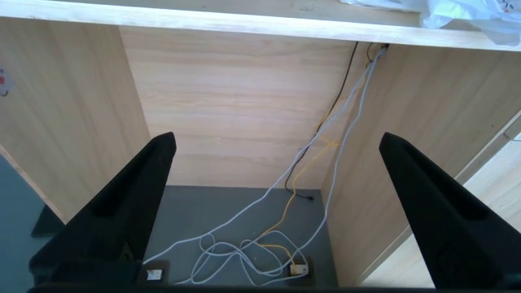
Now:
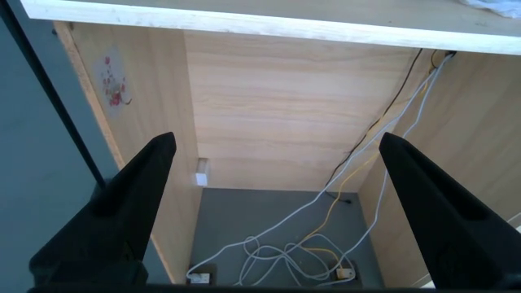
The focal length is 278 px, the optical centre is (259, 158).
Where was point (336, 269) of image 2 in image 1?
[289, 265]
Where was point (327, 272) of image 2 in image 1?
[280, 268]
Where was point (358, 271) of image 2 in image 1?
[313, 267]
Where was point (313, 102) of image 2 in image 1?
[259, 97]
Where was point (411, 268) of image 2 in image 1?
[356, 264]
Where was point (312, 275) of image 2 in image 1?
[264, 271]
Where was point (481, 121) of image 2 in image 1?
[405, 113]
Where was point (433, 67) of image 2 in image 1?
[369, 60]
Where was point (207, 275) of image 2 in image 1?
[159, 271]
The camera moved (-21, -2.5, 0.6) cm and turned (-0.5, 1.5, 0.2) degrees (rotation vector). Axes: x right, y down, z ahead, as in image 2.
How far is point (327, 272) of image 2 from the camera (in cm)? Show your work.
Same point in image 1: (280, 268)
Lens distortion: small
With the camera's turn undone = (280, 268) rotated by (0.5, -1.5, -0.2) degrees = (273, 265)
Parallax in x = 273 - 327 = -54 px
Pixels from centre = 273 - 259 = 14 px
Depth = (focal length * move right - pixels from centre * move ahead) / parallax = (278 * (-21) - 14 * 0.6) / (-54) = (-5838 - 8.4) / (-54) = -5846.4 / (-54) = 108.3 cm
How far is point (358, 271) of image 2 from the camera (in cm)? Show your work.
Same point in image 1: (313, 267)
Lens distortion: small
With the camera's turn undone = (313, 267) rotated by (0.5, -1.5, -0.2) degrees = (306, 264)
Parallax in x = 306 - 358 = -52 px
Pixels from centre = 306 - 259 = 47 px
Depth = (focal length * move right - pixels from centre * move ahead) / parallax = (278 * (-21) - 47 * 0.6) / (-52) = (-5838 - 28.2) / (-52) = -5866.2 / (-52) = 112.8 cm
